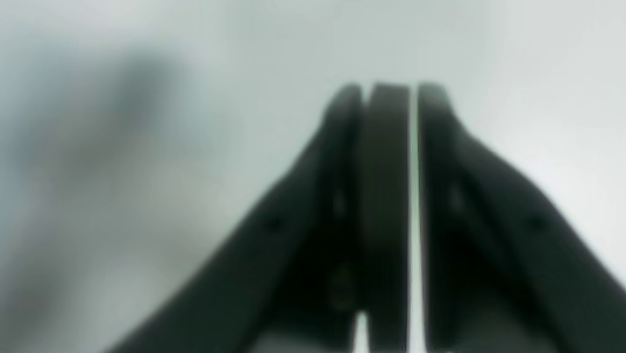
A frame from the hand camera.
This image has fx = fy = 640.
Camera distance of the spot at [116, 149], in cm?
20.0 cm

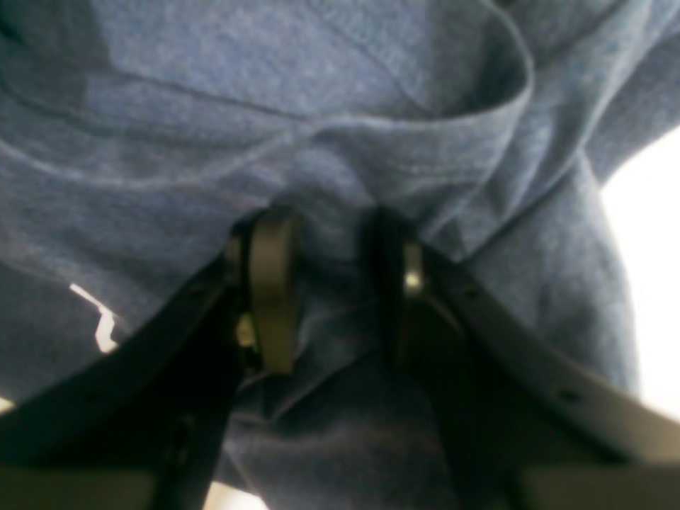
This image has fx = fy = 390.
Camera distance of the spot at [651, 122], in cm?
10.0 cm

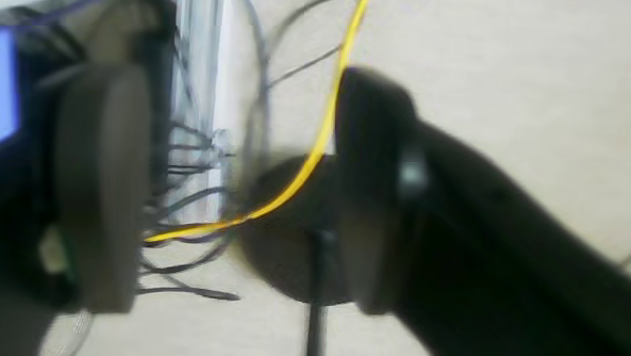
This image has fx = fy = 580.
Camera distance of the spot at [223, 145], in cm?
80.7 cm

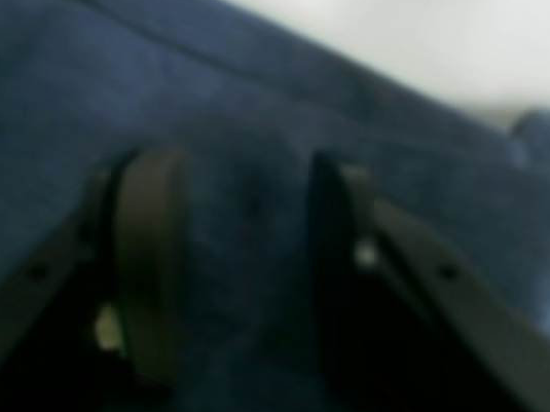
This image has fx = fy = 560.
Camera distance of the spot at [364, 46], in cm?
18.4 cm

